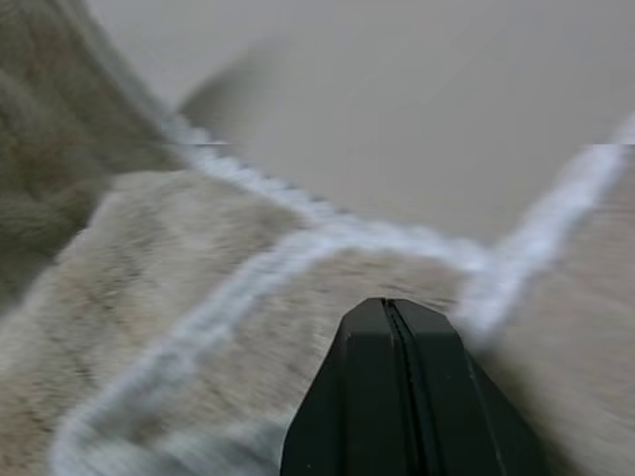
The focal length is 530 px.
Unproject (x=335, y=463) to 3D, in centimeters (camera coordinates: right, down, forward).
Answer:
(0.2, 2.6, 6.0)

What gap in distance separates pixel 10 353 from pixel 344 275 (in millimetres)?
72

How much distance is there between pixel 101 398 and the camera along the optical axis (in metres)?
0.097

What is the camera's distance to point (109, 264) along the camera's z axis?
0.123m

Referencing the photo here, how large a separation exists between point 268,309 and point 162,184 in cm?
6.1

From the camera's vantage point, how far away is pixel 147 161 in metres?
0.162

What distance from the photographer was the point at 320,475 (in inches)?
2.34

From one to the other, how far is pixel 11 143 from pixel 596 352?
0.140 m

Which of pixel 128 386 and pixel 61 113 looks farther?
pixel 61 113

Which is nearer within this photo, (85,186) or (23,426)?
(23,426)

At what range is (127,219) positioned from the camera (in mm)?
135

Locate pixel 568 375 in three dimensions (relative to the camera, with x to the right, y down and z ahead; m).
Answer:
(0.039, 0.021, 0.080)

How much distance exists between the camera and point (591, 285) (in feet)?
0.293

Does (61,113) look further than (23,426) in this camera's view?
Yes

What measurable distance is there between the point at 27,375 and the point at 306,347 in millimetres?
57

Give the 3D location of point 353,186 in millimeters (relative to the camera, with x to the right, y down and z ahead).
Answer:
(10, -13, 140)

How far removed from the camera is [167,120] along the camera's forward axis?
0.582 ft

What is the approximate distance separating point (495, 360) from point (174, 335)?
60 millimetres

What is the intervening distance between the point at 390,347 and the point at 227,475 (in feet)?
0.104

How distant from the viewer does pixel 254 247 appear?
0.381 feet

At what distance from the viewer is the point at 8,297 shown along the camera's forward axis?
0.123 meters
